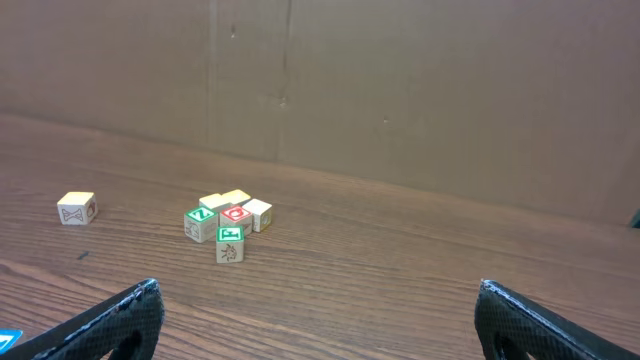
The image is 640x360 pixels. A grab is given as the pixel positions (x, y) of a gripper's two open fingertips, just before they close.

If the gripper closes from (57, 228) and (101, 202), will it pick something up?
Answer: Yes

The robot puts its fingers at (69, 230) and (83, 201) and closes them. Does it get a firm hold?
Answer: Yes

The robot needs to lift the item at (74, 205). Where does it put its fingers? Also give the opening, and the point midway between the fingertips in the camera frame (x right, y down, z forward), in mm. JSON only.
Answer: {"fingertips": [[56, 214], [103, 214]], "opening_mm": 53, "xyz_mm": [-302, 46, 410]}

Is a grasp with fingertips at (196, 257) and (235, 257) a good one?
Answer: No

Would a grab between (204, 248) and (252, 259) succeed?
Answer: Yes

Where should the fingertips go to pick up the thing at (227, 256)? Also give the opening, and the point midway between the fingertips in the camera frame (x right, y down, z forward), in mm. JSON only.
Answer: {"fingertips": [[207, 251], [252, 249]], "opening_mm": 51, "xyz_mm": [-103, 85, 383]}

